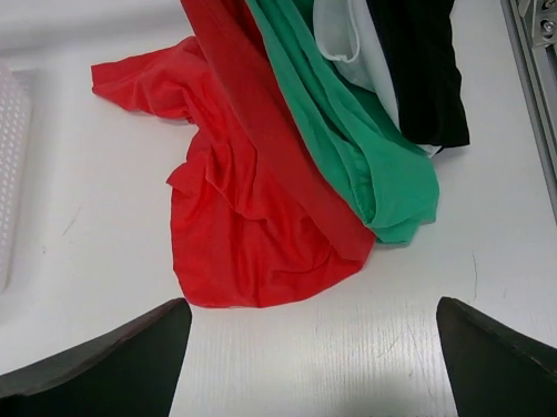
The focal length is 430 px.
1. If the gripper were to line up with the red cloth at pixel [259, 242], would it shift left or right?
left
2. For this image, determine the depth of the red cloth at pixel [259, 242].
approx. 44.6 centimetres
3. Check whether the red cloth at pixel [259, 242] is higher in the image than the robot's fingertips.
yes
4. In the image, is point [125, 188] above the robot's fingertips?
yes
